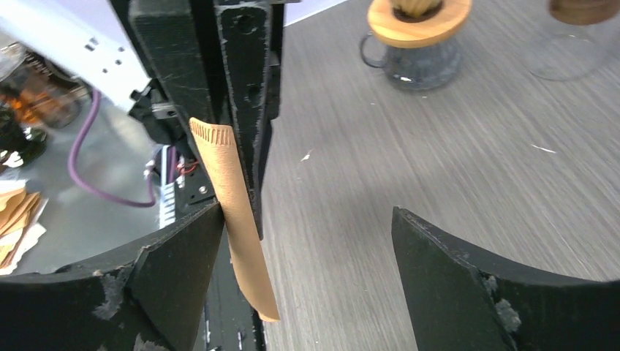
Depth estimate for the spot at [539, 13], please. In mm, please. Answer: About 462 mm.
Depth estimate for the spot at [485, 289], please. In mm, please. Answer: About 70 mm.
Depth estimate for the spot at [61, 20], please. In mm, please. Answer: About 335 mm.
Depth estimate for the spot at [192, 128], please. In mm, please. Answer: About 146 mm.
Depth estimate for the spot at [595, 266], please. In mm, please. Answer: About 300 mm.
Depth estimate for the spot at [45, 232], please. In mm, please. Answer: About 531 mm.
